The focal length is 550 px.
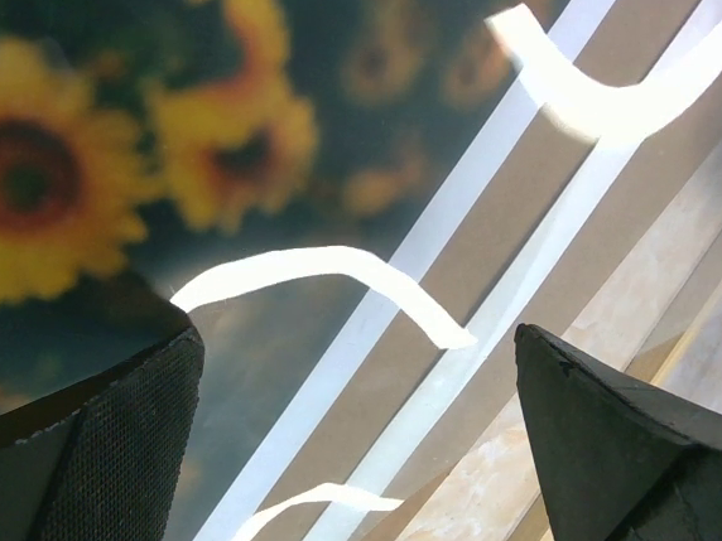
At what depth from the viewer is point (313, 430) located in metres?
0.193

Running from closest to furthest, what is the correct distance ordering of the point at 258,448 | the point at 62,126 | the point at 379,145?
1. the point at 62,126
2. the point at 379,145
3. the point at 258,448

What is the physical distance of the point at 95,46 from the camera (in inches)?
4.40

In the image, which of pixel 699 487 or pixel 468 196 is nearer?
pixel 699 487

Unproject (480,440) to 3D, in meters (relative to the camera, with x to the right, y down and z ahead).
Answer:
(0.056, 0.081, 0.259)

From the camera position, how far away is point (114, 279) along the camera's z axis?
133 mm

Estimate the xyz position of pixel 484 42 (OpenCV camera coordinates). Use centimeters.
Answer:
(3.8, -7.0, 16.7)

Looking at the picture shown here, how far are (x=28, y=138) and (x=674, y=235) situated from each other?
291 mm

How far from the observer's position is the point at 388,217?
0.173m

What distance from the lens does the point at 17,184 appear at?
11.4 cm

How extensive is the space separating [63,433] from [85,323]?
60 millimetres

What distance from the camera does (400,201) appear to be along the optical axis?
0.173 metres

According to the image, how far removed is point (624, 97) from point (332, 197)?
0.443ft

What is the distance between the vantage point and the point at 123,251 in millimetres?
132

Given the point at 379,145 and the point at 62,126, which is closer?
the point at 62,126

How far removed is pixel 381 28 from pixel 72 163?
8.5 centimetres

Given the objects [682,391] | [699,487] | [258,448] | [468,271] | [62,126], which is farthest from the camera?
[682,391]

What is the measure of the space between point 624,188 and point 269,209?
170 millimetres

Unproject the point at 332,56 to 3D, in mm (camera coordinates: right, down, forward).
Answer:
(-7, -56, 141)

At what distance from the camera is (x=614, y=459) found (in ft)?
0.300

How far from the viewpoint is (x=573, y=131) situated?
0.678ft

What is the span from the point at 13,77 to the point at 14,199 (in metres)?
0.025
